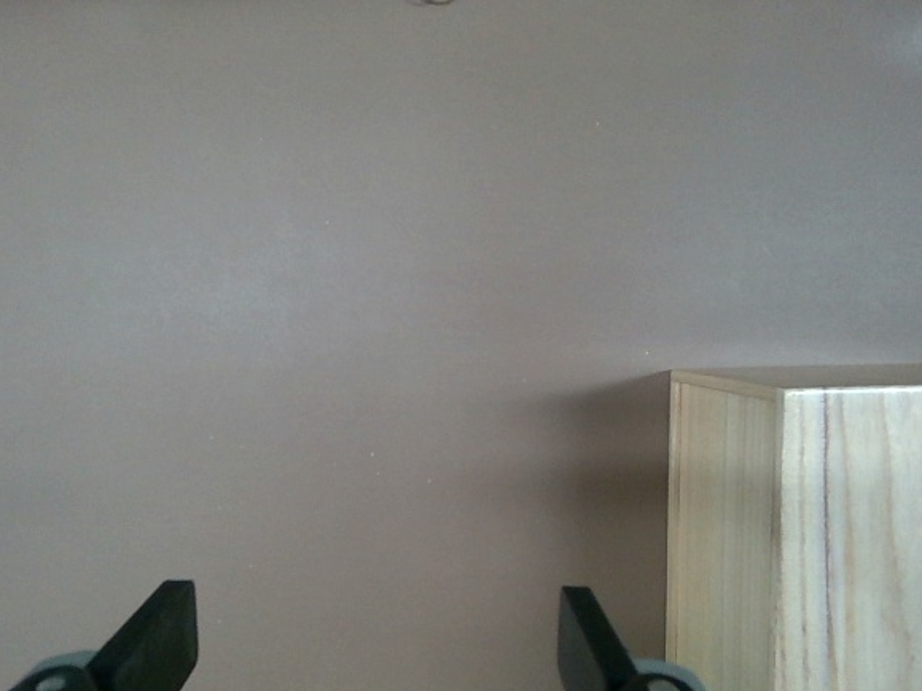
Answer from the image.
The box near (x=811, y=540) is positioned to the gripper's right.
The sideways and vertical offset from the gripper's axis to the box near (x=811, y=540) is 28.5 cm right and 6.7 cm down.
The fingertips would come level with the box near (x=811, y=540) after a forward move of 25.9 cm.
